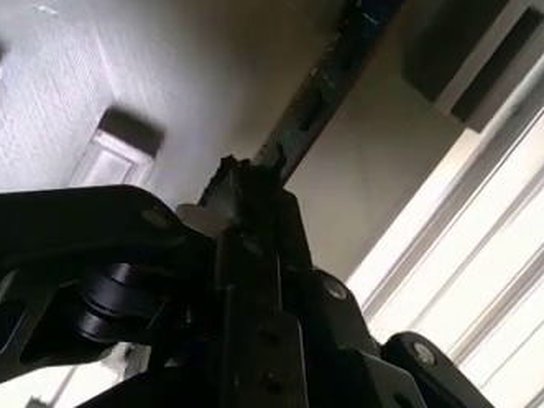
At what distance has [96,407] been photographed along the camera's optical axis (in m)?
0.07

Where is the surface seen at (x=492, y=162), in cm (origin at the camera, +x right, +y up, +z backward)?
(6.6, 1.2, -20.0)

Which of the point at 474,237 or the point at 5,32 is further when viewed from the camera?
the point at 474,237

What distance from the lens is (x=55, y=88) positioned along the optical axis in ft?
0.56

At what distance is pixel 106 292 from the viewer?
0.332 feet

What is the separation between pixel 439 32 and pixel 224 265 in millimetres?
100

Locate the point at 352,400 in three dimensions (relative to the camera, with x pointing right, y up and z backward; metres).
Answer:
(0.011, -0.027, -0.090)

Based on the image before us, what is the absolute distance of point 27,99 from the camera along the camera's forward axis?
0.17 m

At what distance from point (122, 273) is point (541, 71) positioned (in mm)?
141

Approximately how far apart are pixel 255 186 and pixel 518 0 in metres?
0.07

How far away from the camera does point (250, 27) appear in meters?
0.17

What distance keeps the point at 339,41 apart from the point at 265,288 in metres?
0.08

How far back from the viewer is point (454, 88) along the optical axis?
0.532ft

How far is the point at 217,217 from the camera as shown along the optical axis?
13.2 centimetres

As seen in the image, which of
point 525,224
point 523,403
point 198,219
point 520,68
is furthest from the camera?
point 523,403

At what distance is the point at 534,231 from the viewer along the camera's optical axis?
21.2 centimetres

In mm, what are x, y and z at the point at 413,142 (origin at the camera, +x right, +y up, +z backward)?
(39, 17, -185)

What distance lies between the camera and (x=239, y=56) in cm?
17.1

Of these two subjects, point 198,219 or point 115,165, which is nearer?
point 198,219

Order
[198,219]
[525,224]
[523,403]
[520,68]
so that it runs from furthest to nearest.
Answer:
[523,403]
[525,224]
[520,68]
[198,219]

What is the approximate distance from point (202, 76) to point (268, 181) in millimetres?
39

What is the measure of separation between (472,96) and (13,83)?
0.384 ft

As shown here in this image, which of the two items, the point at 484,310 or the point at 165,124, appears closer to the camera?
the point at 165,124
